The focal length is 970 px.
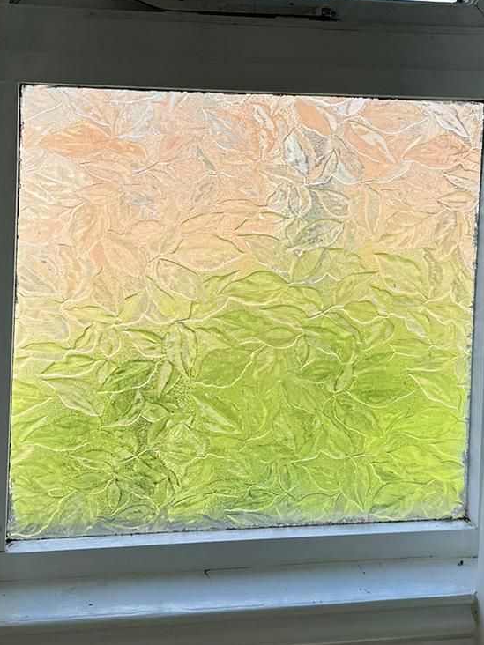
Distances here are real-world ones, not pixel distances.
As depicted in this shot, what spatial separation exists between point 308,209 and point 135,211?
0.66 ft

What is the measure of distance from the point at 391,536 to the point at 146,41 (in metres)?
0.65

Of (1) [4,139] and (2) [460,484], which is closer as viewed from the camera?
(1) [4,139]

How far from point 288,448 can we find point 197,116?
41 centimetres

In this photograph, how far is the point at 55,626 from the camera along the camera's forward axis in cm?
104

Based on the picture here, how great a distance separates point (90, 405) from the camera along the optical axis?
1139 mm

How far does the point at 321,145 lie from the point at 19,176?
35 cm

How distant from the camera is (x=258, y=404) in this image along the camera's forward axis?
1.17 m

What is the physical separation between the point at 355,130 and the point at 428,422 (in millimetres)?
370

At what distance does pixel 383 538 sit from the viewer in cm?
120

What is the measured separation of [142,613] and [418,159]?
1.94 feet

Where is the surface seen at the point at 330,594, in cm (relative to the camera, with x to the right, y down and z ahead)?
(10, 30, 112)

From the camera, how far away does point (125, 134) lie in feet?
3.54

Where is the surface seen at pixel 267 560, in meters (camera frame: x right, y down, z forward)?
(0.03, 0.27, 1.18)

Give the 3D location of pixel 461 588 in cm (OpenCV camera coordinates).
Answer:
(25, 30, 115)

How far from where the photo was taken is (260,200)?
1125 millimetres

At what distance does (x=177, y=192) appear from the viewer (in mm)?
1104

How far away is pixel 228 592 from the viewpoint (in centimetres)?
112

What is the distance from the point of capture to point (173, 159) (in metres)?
1.09
